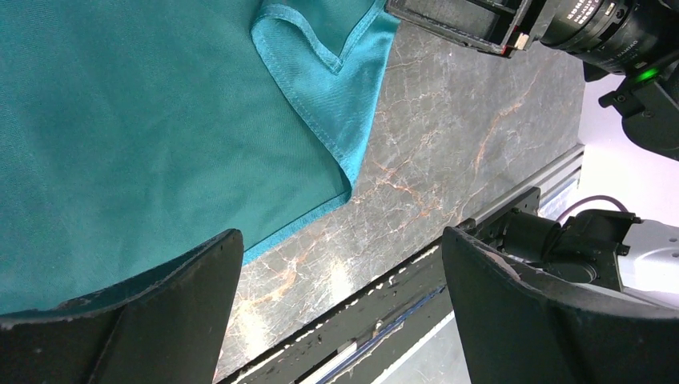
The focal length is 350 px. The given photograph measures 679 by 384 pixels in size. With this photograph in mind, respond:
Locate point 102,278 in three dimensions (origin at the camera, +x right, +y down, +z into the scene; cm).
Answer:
(-13.0, 4.6, 18.4)

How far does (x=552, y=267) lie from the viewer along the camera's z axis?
16.49 inches

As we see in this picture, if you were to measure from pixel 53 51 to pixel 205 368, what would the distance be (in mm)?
150

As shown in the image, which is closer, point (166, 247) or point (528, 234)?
point (166, 247)

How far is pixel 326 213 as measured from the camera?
0.277 meters

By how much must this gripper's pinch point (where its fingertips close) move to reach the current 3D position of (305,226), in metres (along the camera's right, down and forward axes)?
(-0.028, 0.007, 0.116)

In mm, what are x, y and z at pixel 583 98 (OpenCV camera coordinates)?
(411, -163, 592)

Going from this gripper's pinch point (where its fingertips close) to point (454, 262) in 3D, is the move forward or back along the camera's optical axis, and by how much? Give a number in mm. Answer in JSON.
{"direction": "back", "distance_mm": 19}

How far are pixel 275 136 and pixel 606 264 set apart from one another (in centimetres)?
37.2

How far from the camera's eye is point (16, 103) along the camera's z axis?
0.147 meters

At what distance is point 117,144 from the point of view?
17.4 cm

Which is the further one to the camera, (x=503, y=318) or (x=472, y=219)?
(x=472, y=219)

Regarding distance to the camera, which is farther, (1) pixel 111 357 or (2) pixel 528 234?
(2) pixel 528 234

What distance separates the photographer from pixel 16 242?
158 millimetres

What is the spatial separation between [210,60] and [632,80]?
0.975 ft

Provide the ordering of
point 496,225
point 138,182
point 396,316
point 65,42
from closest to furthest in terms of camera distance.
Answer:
1. point 65,42
2. point 138,182
3. point 396,316
4. point 496,225

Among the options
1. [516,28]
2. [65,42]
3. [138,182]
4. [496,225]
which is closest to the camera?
[65,42]

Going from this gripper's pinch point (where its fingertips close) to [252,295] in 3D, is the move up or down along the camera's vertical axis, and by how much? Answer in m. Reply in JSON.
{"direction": "down", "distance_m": 0.055}

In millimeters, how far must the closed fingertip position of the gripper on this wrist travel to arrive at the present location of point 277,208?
106

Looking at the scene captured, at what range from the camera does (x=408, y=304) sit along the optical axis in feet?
1.265

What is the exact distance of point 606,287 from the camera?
0.375 meters

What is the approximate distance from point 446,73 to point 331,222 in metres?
0.182

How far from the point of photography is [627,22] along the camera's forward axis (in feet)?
0.771

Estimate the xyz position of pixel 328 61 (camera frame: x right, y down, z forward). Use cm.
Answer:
(-1.1, -9.1, 23.8)

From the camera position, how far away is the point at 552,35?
0.245 m

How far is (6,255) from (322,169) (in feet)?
0.586

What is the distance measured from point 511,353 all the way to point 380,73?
8.93 inches
